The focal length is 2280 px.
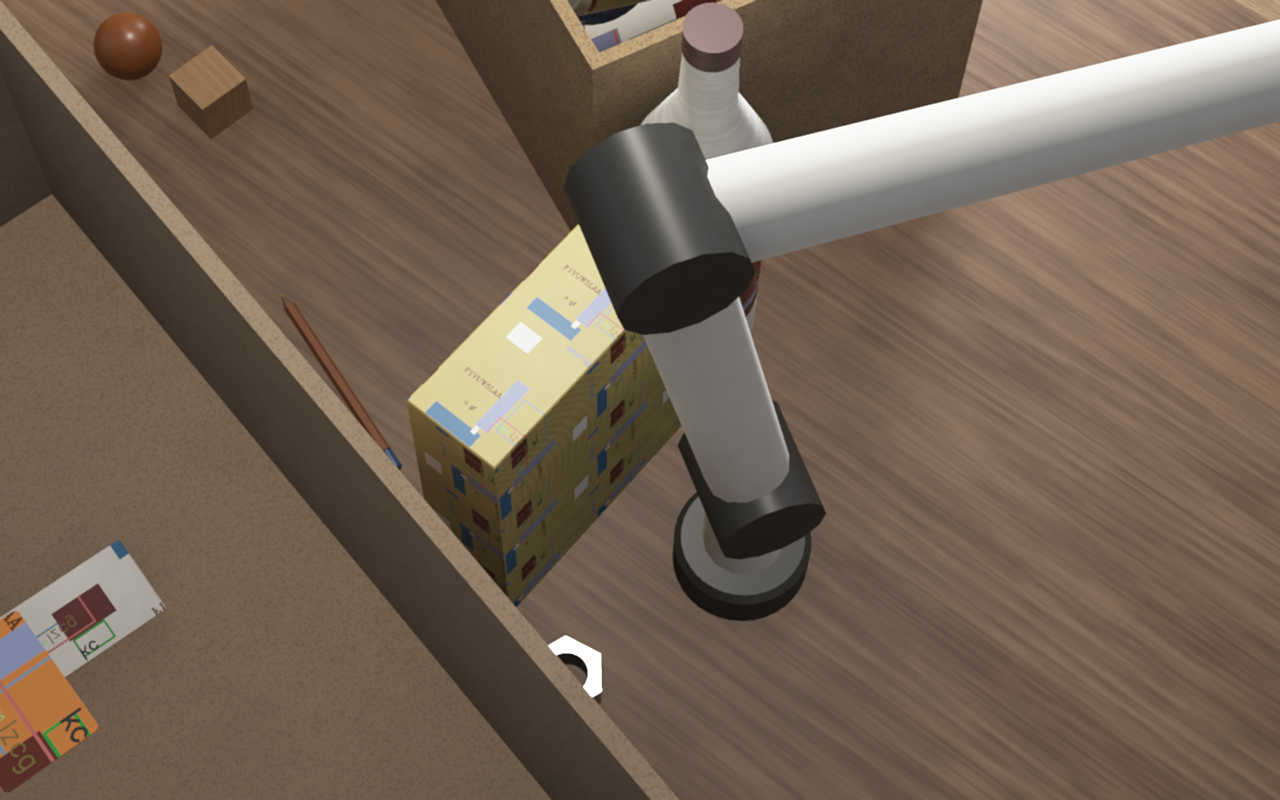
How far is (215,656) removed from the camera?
1289 millimetres

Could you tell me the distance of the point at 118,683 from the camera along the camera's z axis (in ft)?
4.203

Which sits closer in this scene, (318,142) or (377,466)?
(377,466)

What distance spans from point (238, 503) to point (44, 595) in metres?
0.132

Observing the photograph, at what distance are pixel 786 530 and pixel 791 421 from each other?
16.2 cm

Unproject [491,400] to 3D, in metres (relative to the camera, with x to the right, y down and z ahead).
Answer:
(-0.074, 0.000, 1.137)

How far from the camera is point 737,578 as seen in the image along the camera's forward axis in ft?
4.198

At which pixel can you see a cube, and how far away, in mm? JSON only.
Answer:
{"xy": [211, 92], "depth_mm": 1417}

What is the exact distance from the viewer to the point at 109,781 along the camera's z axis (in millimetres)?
1256

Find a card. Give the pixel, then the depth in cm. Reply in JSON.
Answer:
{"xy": [34, 706], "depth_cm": 112.3}

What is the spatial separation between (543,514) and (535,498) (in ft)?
0.105

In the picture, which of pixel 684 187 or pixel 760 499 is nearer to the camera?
pixel 684 187

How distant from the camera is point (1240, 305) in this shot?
1.400 m

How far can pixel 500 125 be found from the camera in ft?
4.755

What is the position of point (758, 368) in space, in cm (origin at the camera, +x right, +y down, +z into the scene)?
(5.6, -1.5, 107.4)

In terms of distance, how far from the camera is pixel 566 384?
3.743ft

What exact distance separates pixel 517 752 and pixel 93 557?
258 millimetres

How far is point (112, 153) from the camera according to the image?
1179 millimetres

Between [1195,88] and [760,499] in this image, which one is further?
[760,499]
